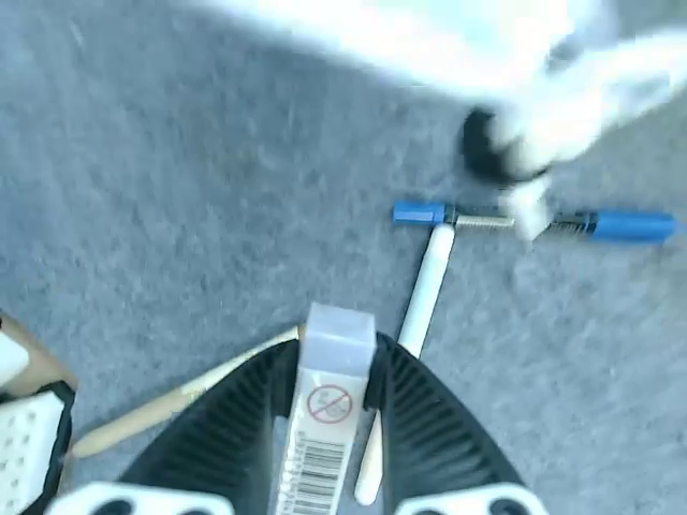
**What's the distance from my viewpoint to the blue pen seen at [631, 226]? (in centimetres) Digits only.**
24.0

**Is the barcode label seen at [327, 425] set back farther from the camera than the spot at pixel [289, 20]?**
no

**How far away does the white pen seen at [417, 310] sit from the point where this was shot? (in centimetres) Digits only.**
24.1

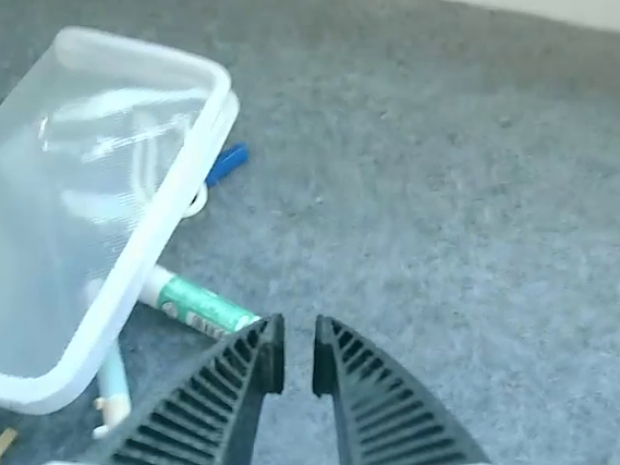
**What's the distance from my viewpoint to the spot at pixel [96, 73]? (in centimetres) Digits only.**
34.0

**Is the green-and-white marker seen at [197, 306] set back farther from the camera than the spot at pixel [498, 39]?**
no

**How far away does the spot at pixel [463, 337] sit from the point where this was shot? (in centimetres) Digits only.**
26.3

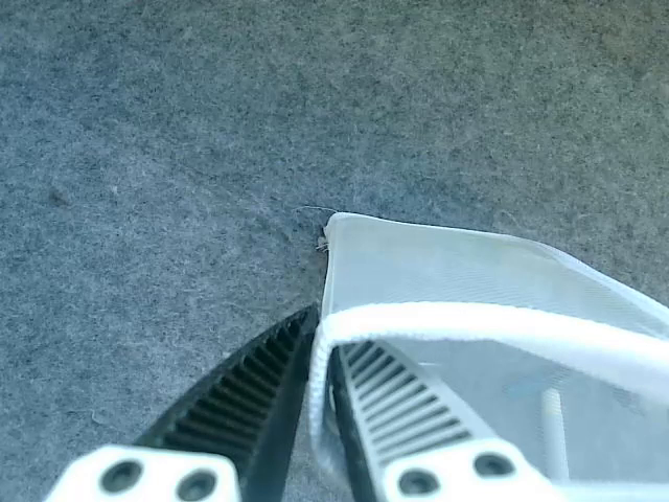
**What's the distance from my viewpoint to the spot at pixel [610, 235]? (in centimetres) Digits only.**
31.4

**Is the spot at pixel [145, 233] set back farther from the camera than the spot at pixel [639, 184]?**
no

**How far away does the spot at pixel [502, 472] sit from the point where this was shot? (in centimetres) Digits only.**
7.7

